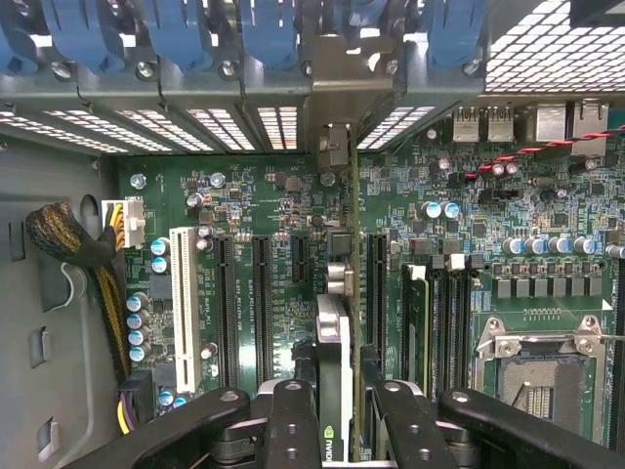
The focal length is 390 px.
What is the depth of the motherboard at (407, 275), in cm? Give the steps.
Physical size ≈ 27.6 cm
Opposite edges: (126, 255), (618, 291)
Size in pixels = √((618 − 126)² + (291 − 255)²) = 493 px
Depth = focal length × physical size / size in pixels = 390 × 27.6 / 493 = 21.8 cm
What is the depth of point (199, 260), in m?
0.207
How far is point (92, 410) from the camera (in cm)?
18.6
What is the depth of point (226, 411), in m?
0.087
